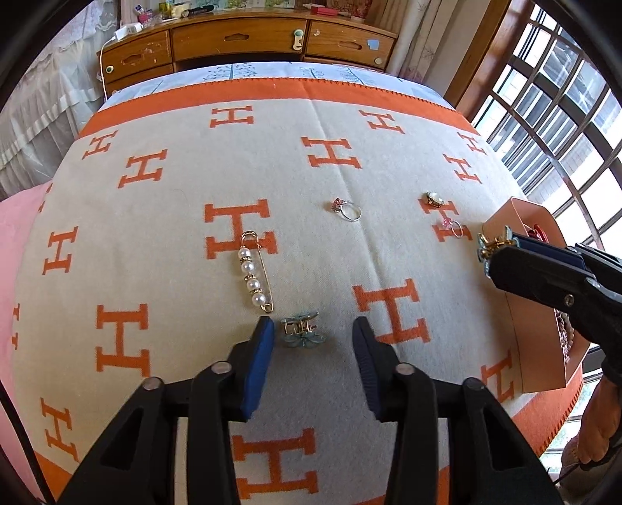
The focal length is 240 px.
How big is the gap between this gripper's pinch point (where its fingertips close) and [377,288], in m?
0.051

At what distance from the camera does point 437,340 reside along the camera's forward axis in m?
0.138

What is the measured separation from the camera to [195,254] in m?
0.140

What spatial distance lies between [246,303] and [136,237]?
0.321 feet

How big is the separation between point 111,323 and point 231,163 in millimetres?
152

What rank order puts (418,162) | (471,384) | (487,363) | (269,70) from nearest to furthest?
(471,384) → (487,363) → (418,162) → (269,70)

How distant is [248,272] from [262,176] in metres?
0.082

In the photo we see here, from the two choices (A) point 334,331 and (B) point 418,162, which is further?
(B) point 418,162

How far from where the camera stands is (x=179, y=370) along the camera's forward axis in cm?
11.0

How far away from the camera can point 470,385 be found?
61mm

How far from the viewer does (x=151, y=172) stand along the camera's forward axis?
0.541 feet

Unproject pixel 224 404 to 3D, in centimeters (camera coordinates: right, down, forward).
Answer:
(-2.8, 4.6, 6.5)

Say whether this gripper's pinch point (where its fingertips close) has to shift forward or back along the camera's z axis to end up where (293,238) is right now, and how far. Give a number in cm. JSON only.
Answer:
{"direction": "forward", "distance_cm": 2.5}

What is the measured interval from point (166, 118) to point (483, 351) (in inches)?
15.18

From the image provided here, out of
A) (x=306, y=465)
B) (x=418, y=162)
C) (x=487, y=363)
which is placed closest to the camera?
(x=306, y=465)

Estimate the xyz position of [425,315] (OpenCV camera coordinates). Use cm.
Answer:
(7.8, 3.5, 14.5)

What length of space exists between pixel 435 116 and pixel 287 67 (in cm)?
25.9

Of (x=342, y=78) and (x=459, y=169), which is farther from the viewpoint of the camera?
(x=342, y=78)

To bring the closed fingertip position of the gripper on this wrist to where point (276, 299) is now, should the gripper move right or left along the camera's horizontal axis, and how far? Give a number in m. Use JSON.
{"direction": "left", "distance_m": 0.019}

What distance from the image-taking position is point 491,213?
209mm

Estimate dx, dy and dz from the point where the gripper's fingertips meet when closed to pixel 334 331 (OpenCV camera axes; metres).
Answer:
(0.014, 0.004, 0.002)

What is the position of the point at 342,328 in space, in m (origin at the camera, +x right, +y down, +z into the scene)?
(0.019, 0.038, 0.134)

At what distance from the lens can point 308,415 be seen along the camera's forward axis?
111mm

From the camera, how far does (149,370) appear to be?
0.106m

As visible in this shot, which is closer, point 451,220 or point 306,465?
point 306,465

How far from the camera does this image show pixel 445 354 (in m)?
0.135

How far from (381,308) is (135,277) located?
16.1 centimetres
